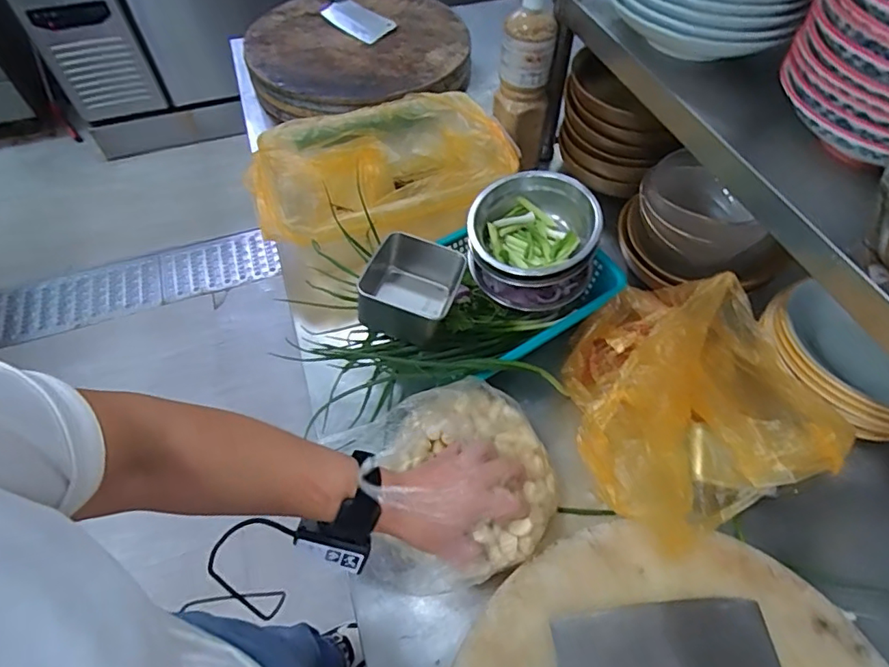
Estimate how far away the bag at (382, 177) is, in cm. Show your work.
Endpoints: (253, 201), (515, 145)
Actual size: about 42.6 cm
Size in the image = sqrt((515 - 253)^2 + (201 - 145)^2) = 268 px
Focal length: about 530 px
Distance from the camera = focal length * actual size / size in the image = 530 * 42.6 / 268 = 84.2 cm
